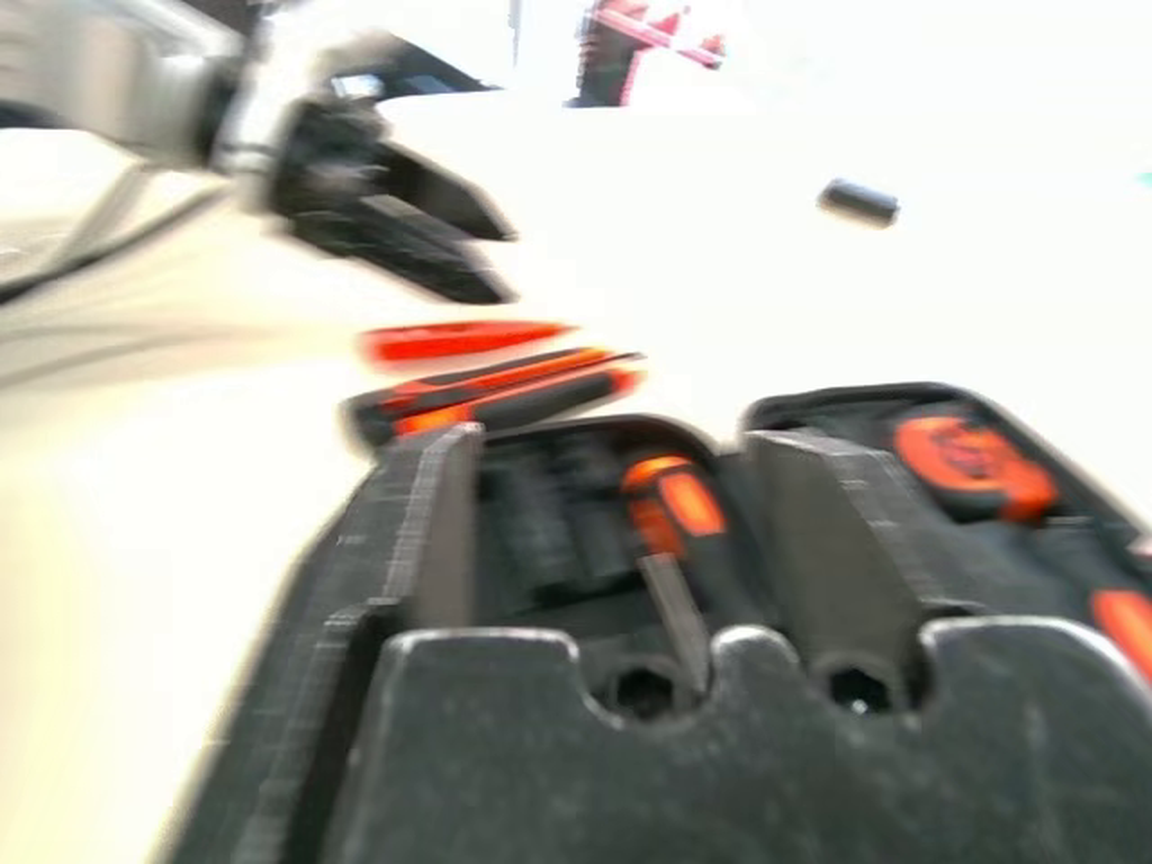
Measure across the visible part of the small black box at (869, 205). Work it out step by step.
True span ≈ 5.5 cm
Edge pixels: (823, 189), (896, 215)
Apparent span = √((896 - 823)² + (215 - 189)²) = 77 px
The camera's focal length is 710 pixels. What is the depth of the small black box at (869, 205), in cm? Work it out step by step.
Distance = focal length · true span / apparent span = 710 · 5.5 / 77 = 50.7 cm
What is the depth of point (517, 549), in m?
0.232
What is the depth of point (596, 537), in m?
0.236
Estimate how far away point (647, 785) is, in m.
0.053
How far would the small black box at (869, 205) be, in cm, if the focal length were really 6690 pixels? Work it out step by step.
Distance = focal length · true span / apparent span = 6690 · 5.5 / 77 = 477.9 cm
